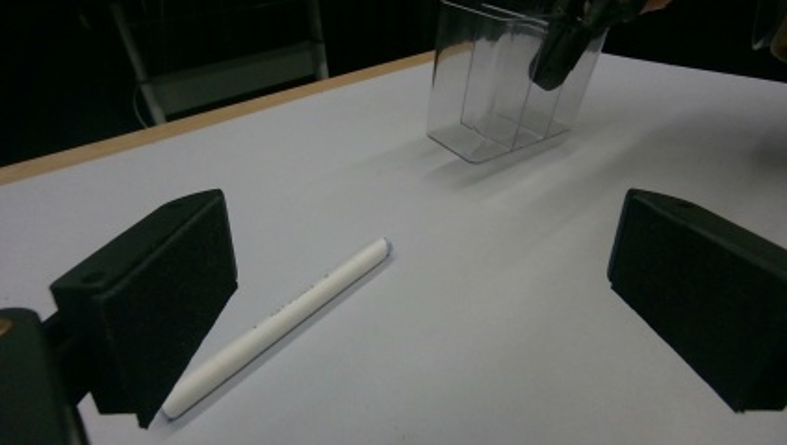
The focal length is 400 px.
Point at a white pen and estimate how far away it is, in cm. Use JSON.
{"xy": [232, 356], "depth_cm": 19.3}
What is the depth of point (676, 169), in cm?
33.5
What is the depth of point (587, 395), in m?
0.182
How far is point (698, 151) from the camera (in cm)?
35.8
